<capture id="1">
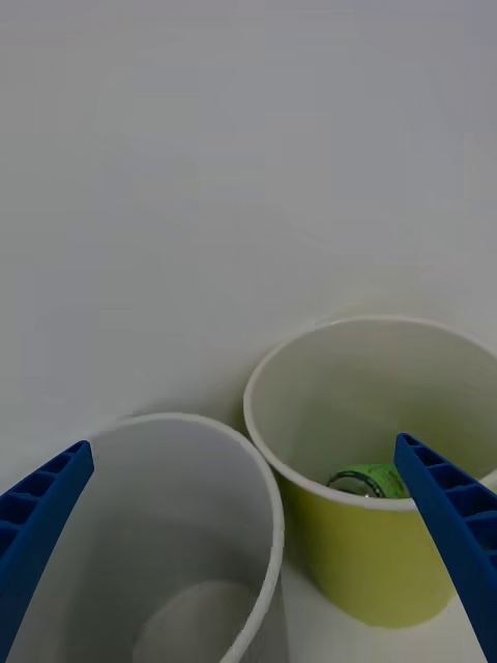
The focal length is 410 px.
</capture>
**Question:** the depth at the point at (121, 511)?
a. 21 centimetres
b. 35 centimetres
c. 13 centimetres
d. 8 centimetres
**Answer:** b

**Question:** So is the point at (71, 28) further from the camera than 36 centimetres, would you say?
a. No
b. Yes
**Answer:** a

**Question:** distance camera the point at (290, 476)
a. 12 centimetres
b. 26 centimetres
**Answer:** b

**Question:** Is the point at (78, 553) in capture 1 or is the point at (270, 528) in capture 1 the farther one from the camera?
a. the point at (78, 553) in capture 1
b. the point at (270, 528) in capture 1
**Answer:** a

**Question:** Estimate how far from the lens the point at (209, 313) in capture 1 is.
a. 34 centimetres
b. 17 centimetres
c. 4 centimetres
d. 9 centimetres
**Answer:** a

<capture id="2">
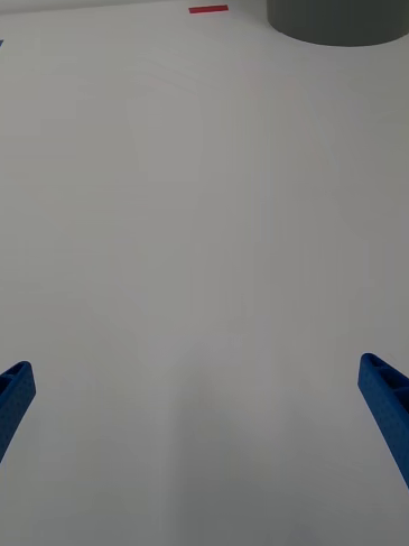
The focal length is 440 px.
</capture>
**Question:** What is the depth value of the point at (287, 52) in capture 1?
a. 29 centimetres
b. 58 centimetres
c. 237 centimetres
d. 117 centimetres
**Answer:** a

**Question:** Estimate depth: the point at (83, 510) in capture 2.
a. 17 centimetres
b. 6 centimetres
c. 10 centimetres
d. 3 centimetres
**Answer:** a

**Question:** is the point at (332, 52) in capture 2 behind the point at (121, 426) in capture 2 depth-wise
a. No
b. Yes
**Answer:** b

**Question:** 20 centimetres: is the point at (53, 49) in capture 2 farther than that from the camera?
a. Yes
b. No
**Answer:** a

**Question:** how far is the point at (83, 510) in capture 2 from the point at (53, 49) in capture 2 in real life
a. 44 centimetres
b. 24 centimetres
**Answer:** a

